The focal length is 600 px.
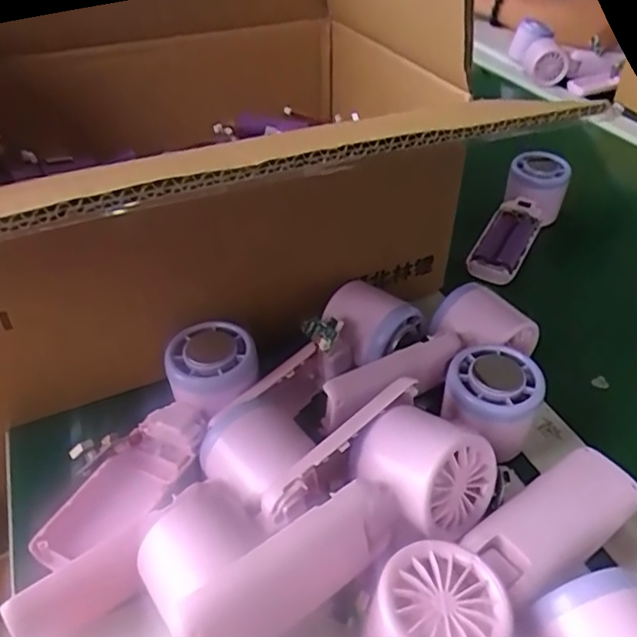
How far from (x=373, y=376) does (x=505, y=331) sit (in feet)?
0.325

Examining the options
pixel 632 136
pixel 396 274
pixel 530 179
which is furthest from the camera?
pixel 632 136

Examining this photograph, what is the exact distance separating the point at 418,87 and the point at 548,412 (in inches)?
18.53

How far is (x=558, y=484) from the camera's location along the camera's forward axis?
316 millimetres

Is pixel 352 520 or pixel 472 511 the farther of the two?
pixel 472 511

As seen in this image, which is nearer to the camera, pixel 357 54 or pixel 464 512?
pixel 464 512

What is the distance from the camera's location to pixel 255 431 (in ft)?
1.089

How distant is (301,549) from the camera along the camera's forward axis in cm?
25.4

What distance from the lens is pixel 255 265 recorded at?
1.145 feet

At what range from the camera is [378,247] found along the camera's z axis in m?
0.434

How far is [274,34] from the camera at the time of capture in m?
0.655

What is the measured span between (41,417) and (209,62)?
0.342m

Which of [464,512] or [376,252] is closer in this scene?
[464,512]

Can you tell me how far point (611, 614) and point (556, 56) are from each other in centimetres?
88.0

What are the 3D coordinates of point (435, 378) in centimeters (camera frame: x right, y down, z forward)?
(7.6, 3.8, 38.8)

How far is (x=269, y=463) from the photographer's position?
13.46 inches

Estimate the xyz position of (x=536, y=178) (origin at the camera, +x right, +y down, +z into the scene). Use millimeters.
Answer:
(209, -134, 579)

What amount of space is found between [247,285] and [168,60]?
0.183 metres

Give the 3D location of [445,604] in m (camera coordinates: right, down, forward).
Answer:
(0.052, 0.117, 0.246)

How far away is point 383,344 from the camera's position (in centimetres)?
39.8

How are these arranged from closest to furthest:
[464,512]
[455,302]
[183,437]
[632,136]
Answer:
[464,512]
[183,437]
[455,302]
[632,136]

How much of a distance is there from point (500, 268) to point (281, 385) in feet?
0.829

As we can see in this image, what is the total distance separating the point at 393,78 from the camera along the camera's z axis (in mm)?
681
